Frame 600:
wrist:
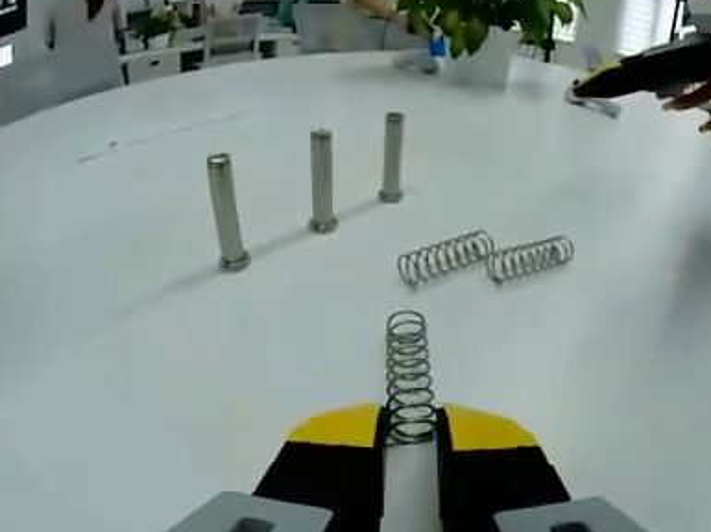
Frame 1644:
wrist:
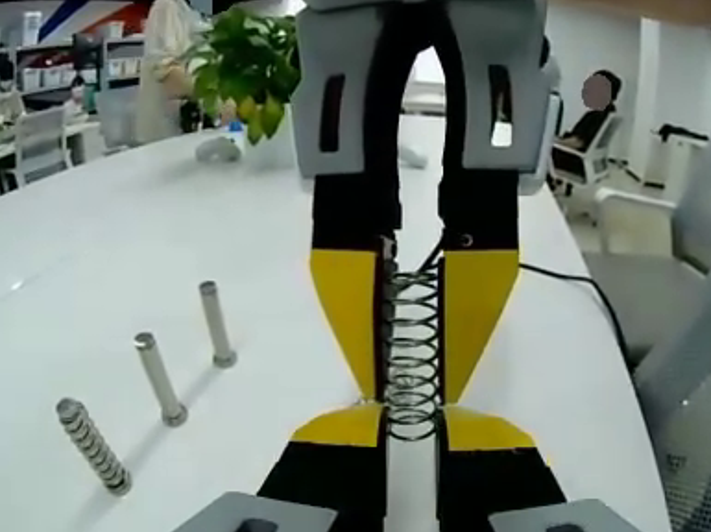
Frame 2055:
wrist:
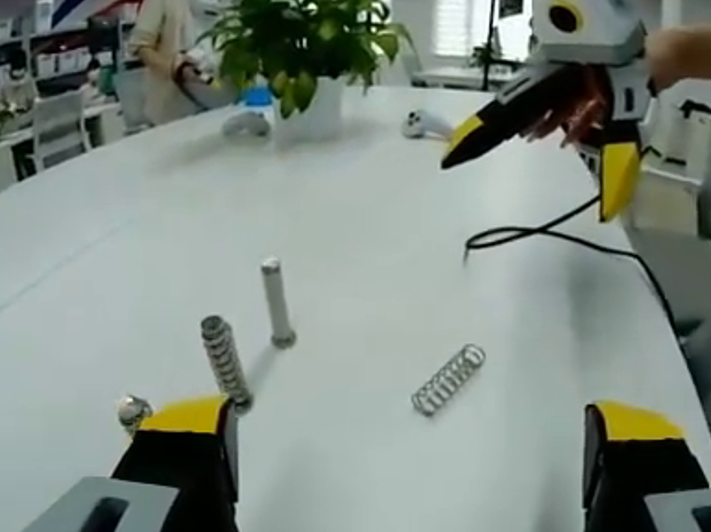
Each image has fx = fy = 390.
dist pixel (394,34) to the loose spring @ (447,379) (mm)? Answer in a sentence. Taking depth into account, pixel (394,34) and the loose spring @ (447,379) are 705 mm apart.
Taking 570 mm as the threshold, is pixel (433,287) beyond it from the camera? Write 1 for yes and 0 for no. 0
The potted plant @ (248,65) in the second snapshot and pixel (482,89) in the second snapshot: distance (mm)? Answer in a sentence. The actual distance between the potted plant @ (248,65) in the second snapshot and pixel (482,89) in the second snapshot is close to 633 mm.
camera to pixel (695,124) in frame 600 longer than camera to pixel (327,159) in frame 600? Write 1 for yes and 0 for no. 1
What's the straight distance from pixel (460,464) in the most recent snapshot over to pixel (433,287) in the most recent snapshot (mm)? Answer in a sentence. In the real scene, pixel (460,464) in the most recent snapshot and pixel (433,287) in the most recent snapshot are separated by 152 mm, point to point.
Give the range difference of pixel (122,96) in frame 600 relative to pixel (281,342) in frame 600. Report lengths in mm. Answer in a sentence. Taking pixel (281,342) in frame 600 as the reference, pixel (122,96) in frame 600 is farther away by 520 mm.
